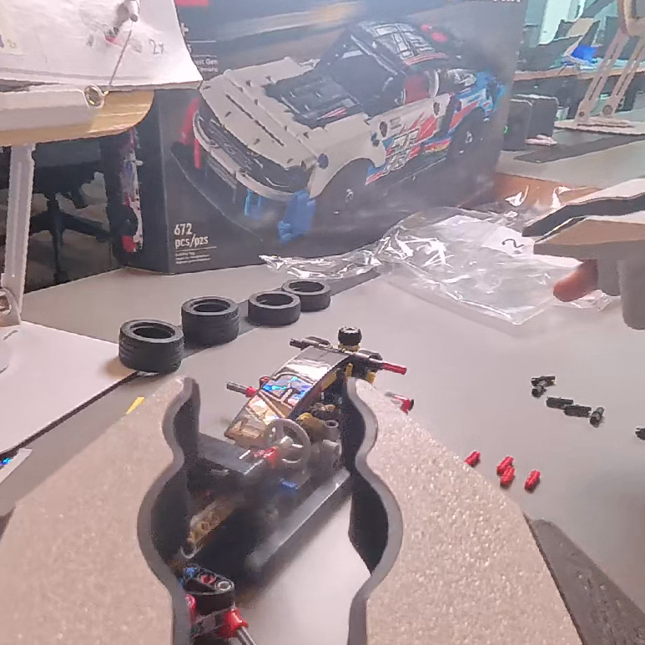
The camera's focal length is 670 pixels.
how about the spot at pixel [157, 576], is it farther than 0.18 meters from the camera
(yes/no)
No.
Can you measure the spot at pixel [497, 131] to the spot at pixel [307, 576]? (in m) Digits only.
0.620
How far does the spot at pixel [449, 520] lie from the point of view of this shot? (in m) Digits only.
0.092
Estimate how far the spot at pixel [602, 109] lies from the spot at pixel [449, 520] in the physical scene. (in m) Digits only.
1.471
